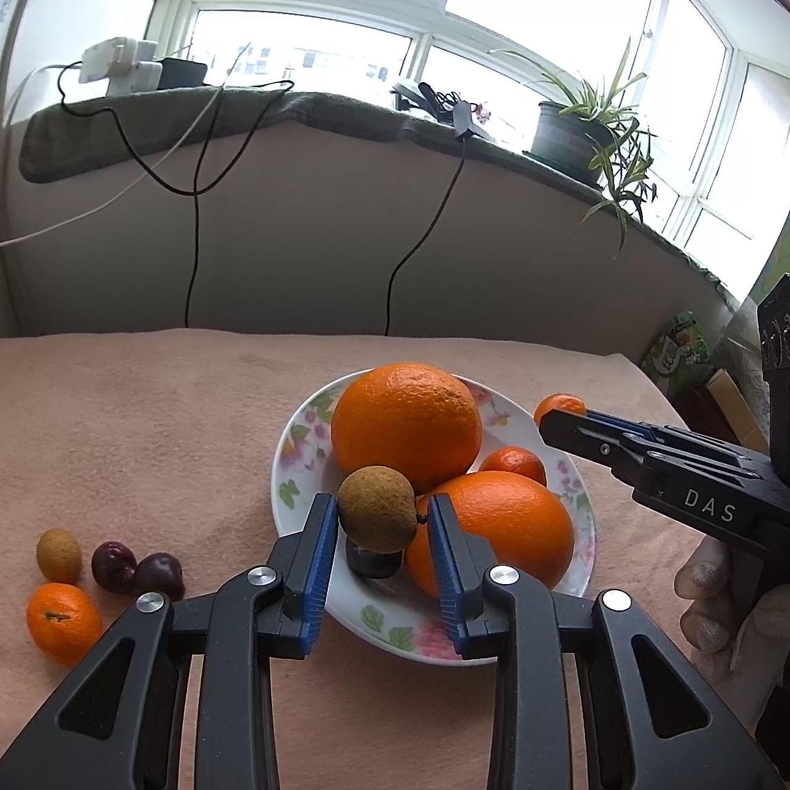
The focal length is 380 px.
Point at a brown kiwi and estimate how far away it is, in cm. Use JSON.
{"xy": [377, 513], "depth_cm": 11.3}
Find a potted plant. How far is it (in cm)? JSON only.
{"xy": [592, 128], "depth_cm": 33.7}
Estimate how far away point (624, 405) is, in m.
0.35
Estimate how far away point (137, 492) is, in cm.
16.4
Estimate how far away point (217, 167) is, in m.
0.28
